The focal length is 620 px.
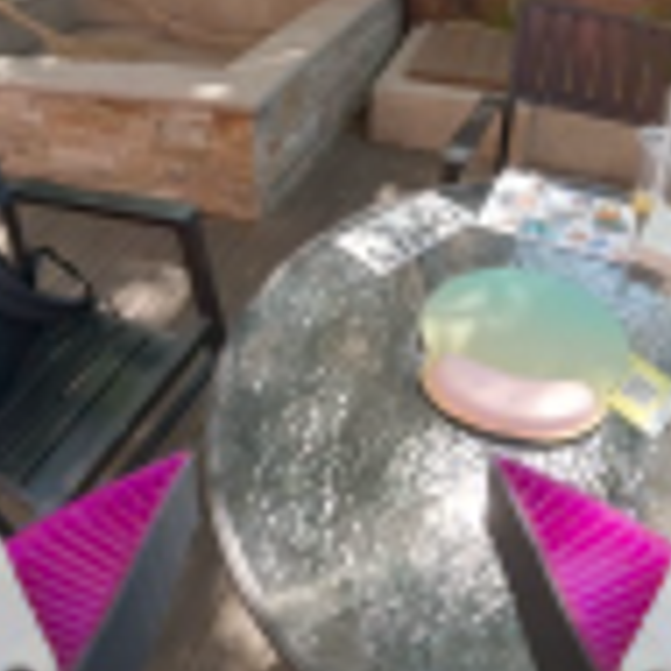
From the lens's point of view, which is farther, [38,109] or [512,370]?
[38,109]

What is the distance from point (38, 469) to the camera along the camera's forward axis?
2.853 feet

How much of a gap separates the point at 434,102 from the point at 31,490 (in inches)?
80.71

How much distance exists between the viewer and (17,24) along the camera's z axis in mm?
3218

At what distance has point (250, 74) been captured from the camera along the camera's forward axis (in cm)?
191.9

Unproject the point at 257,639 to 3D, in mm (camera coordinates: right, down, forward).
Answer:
(-145, 586, 1071)

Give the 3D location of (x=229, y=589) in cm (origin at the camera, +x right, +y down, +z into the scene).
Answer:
(-20.7, 51.1, 114.4)

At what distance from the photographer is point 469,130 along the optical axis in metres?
1.180

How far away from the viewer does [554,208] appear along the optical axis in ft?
2.655

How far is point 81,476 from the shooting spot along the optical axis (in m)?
0.846

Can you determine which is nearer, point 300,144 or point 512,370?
point 512,370

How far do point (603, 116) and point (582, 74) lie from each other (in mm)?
118

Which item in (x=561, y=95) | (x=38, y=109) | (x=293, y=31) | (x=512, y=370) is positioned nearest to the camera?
(x=512, y=370)

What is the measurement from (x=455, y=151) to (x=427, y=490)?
0.761 meters

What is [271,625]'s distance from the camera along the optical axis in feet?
1.403

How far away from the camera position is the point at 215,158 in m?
1.960

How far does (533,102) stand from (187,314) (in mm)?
1111

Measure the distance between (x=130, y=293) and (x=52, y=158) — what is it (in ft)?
2.768

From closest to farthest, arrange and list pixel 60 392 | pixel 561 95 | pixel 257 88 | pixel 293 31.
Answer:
pixel 60 392
pixel 561 95
pixel 257 88
pixel 293 31

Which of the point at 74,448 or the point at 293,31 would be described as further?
the point at 293,31

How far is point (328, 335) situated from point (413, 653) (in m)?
0.339

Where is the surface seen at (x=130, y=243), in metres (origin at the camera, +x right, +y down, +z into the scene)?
(-0.695, -0.296, 2.003)

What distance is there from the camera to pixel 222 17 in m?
3.459
